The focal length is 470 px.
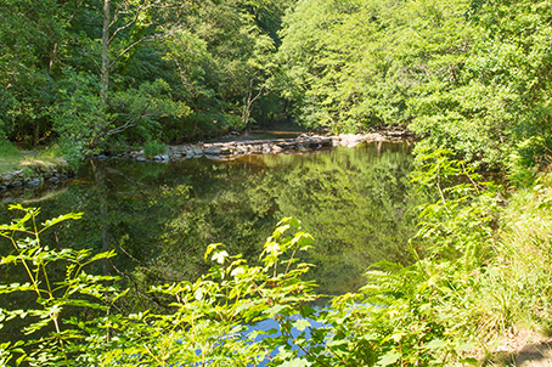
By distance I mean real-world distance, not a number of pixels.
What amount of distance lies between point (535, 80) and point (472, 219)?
641 centimetres

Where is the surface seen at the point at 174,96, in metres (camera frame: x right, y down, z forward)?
(-5.57, -4.81, 24.90)

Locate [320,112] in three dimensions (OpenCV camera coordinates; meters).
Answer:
(2.92, -4.88, 31.21)

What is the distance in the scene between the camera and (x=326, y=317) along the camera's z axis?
2.44 m

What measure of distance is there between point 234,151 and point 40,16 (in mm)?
10157

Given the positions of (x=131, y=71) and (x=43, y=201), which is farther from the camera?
(x=131, y=71)

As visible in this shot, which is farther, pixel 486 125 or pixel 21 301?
pixel 486 125

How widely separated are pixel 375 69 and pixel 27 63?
1893 cm

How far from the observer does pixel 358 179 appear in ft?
51.0

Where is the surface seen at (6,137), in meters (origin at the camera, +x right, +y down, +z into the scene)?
(-9.04, -1.56, 15.13)

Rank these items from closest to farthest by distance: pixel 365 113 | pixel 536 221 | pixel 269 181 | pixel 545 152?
1. pixel 536 221
2. pixel 545 152
3. pixel 269 181
4. pixel 365 113

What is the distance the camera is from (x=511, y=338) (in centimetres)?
360

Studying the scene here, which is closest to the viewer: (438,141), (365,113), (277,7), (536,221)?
(536,221)

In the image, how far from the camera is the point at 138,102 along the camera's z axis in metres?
17.0

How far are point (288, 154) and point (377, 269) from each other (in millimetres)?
15884

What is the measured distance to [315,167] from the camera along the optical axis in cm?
1857

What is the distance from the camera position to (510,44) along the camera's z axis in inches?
351

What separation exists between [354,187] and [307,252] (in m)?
6.45

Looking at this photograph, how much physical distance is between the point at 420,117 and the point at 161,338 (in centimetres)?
1039

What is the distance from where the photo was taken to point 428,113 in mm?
11658

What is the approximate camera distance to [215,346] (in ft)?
7.81

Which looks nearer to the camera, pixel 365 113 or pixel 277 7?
pixel 365 113

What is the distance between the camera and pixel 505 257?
4.69m
